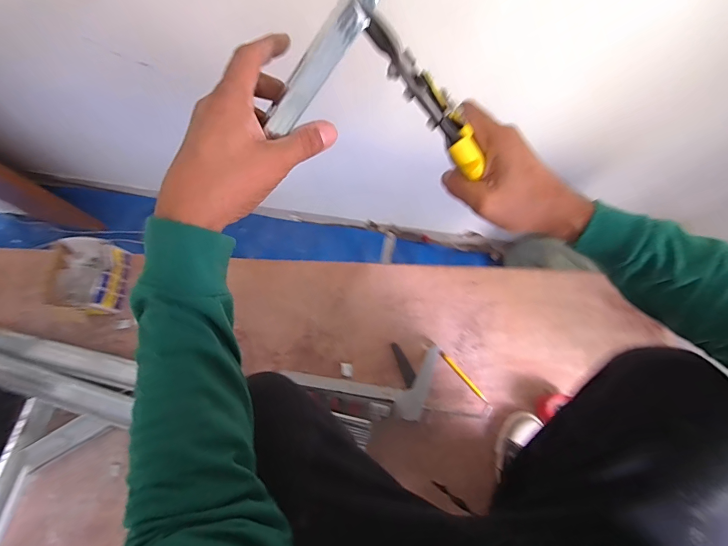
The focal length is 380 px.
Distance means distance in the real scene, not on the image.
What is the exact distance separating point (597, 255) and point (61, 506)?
0.946 metres

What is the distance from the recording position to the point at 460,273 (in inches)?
31.34

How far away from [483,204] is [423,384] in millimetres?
460

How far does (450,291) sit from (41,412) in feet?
2.722

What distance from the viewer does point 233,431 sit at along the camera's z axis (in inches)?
12.10

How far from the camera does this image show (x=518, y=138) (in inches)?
14.01

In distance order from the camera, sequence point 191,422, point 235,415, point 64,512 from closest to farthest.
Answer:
point 191,422, point 235,415, point 64,512

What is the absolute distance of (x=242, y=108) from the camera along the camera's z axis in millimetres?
282

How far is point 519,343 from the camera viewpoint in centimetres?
76.3

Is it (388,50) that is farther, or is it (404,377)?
(404,377)

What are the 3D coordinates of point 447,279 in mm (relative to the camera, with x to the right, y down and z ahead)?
(175, 14, 794)

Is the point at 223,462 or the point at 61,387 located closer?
the point at 223,462

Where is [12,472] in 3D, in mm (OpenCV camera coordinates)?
(-652, 371, 707)

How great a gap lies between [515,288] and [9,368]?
3.243 feet

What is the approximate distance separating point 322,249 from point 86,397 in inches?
39.59

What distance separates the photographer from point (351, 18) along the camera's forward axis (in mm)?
271

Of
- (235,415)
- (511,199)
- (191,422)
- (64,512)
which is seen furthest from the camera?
(64,512)

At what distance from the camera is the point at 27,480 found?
2.301 feet

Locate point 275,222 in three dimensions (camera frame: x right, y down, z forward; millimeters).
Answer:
(-366, -209, 1570)

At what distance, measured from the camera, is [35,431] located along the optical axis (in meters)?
0.727

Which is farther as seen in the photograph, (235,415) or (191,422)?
(235,415)

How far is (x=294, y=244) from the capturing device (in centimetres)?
159.8

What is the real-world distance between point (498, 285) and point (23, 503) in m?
1.001
